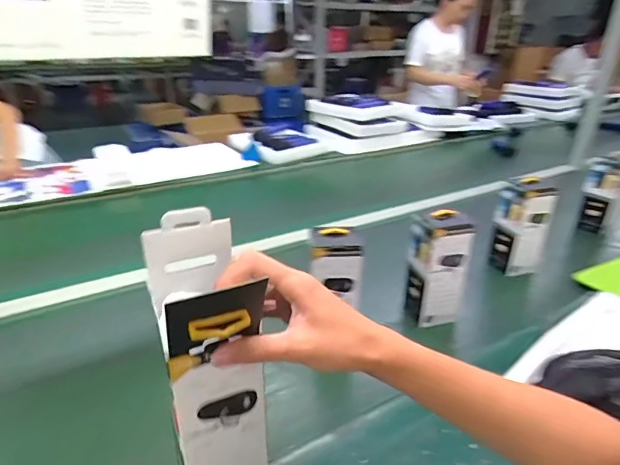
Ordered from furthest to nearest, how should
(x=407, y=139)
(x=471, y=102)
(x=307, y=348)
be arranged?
1. (x=471, y=102)
2. (x=407, y=139)
3. (x=307, y=348)

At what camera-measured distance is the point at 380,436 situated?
54.9 cm

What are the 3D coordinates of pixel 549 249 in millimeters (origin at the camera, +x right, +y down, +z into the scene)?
(548, 38, 966)

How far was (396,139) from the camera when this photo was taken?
6.181 ft

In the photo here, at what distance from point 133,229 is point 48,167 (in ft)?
1.461

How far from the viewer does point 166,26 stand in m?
0.871

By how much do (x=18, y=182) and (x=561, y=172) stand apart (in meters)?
1.965

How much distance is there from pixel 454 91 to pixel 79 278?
6.712 ft

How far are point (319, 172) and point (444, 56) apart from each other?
138.3cm

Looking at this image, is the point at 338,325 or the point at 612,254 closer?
the point at 338,325

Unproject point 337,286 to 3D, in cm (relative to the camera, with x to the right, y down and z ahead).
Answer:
(4.2, 8.1, 64.2)

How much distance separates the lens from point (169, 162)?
1601 millimetres

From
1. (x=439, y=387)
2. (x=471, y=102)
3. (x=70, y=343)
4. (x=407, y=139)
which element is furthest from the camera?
(x=471, y=102)

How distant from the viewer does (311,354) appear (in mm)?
331

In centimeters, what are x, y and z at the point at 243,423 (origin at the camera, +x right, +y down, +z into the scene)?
(-5.7, 16.4, 36.4)

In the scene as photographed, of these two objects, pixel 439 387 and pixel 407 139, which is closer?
pixel 439 387

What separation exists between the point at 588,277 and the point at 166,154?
138.7 cm

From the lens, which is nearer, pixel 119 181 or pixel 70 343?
pixel 70 343

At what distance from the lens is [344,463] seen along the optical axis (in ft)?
1.688

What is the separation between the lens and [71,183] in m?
1.410

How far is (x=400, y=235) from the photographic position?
1.151 metres

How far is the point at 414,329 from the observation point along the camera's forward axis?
0.752 metres

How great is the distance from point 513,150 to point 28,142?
78.55 inches
